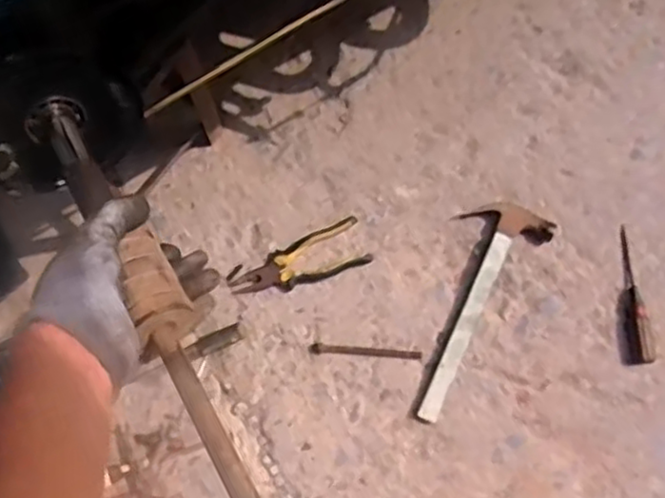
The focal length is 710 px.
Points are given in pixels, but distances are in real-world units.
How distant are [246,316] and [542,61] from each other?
1.959 feet

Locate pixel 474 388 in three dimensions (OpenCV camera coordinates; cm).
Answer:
(20.2, 19.8, 100.9)

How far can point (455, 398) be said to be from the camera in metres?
1.005

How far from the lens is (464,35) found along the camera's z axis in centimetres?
111.1

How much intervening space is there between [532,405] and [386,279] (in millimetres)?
270

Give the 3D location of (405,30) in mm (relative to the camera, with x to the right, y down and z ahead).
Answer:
(115, -344, 1116)

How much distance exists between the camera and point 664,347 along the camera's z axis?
1.006m

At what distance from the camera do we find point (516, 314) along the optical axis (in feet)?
3.375

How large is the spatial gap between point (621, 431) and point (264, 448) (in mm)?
499

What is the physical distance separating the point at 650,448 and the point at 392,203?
0.499 meters

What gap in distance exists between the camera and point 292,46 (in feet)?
3.640

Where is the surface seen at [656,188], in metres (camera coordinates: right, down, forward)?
(0.483, -0.090, 1.056)

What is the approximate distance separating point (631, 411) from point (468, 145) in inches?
17.61

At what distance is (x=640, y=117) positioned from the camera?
108.6 cm

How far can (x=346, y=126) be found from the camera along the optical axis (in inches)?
43.25

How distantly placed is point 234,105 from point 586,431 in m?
0.704

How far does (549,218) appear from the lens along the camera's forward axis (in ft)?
3.460

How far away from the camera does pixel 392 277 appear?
1.047 metres
